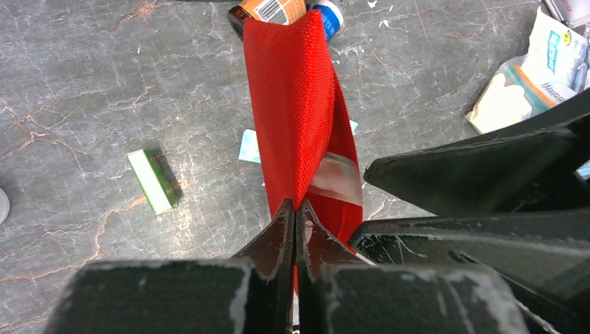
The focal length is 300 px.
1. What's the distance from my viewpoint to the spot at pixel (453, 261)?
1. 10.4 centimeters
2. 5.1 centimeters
1
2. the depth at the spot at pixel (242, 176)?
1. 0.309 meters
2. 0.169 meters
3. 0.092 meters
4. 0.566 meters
1
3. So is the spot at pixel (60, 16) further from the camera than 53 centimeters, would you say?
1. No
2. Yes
1
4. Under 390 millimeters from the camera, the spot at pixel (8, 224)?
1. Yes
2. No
1
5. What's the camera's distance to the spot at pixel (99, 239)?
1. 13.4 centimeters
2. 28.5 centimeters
2
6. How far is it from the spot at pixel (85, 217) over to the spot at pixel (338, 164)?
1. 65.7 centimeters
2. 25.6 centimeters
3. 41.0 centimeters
2
